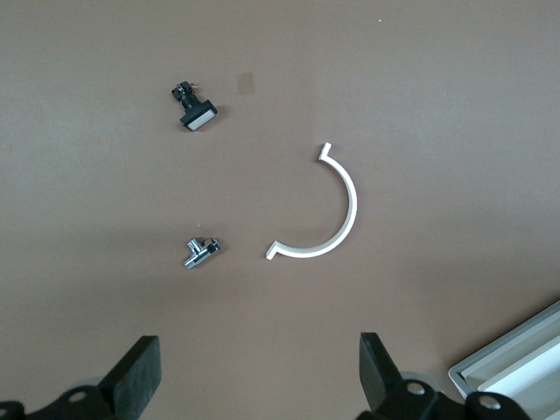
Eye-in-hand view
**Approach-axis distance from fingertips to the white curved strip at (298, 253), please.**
Approx. 0.352 meters

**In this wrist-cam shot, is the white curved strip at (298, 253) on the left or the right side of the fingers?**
Right

